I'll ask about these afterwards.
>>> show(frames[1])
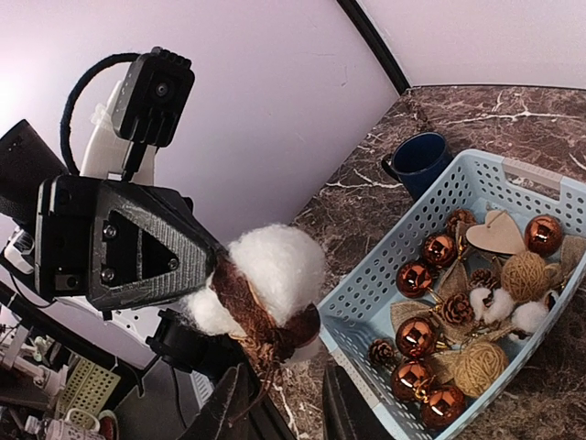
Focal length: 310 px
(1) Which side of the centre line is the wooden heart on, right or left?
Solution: Right.
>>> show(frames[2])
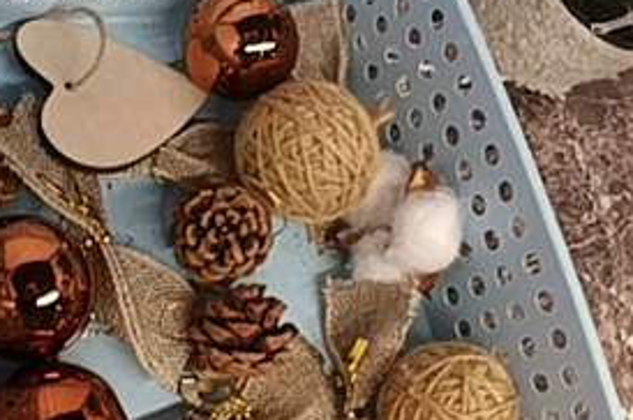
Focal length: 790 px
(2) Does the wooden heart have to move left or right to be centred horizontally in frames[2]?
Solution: Right.
